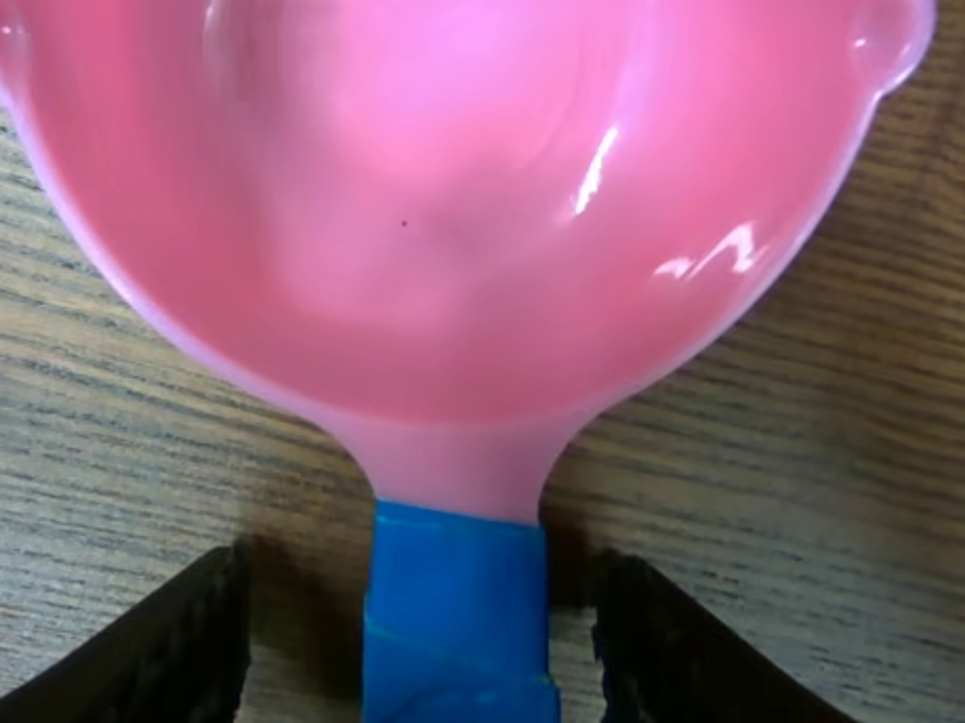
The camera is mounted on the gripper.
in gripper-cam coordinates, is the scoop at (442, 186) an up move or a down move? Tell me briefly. It's up.
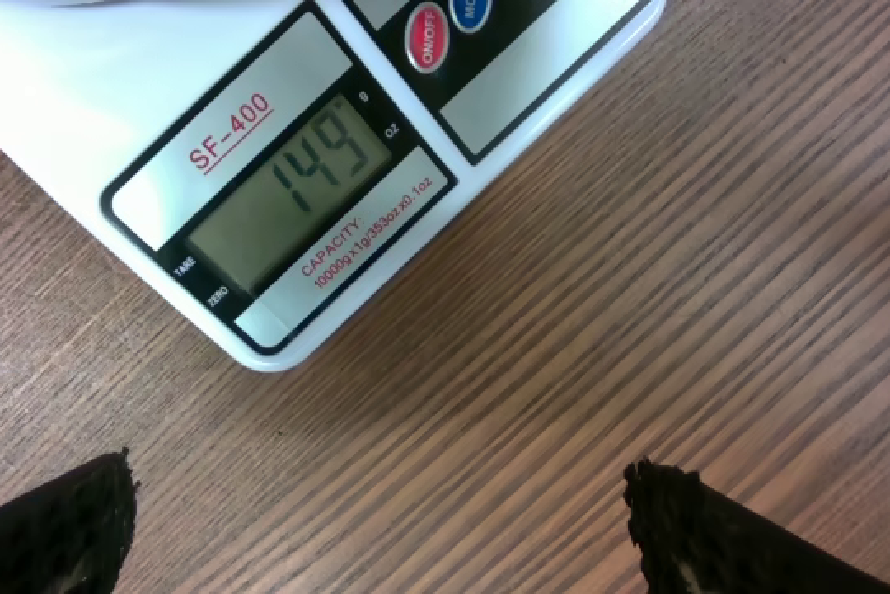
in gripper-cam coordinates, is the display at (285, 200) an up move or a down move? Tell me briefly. It's up.
